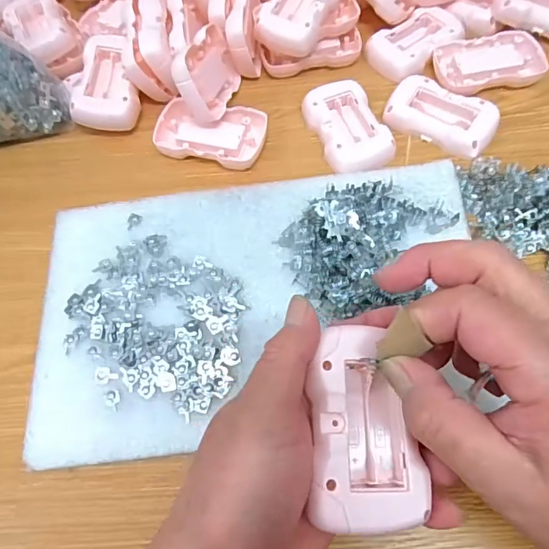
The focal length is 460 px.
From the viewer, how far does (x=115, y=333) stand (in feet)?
1.017

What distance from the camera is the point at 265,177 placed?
37.4 centimetres

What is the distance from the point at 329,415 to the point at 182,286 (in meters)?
0.161

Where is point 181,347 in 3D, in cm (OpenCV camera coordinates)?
(-6.1, 4.8, 30.3)

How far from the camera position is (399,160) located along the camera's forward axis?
377 mm

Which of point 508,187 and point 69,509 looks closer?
point 69,509

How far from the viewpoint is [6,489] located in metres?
0.282

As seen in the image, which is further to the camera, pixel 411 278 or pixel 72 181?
pixel 72 181

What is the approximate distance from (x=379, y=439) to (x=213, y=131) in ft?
0.892

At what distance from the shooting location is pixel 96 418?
0.950 ft

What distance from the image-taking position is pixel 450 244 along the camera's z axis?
0.193 metres

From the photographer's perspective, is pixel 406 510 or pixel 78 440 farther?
pixel 78 440

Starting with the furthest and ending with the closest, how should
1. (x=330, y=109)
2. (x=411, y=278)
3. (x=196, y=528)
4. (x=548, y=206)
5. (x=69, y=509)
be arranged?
(x=330, y=109) → (x=548, y=206) → (x=69, y=509) → (x=411, y=278) → (x=196, y=528)

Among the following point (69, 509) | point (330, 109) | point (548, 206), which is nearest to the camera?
point (69, 509)

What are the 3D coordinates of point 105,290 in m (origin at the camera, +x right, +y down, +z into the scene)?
(-0.118, 0.011, 0.326)

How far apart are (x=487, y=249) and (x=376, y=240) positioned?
0.428ft

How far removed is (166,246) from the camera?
0.340 m

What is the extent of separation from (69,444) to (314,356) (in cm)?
17.8

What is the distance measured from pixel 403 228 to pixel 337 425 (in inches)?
6.85

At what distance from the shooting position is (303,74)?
424 millimetres

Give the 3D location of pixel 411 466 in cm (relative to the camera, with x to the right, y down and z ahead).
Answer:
(5.7, 8.0, 19.5)

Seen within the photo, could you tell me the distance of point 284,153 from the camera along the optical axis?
15.27 inches

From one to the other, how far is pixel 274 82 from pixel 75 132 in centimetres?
18.3
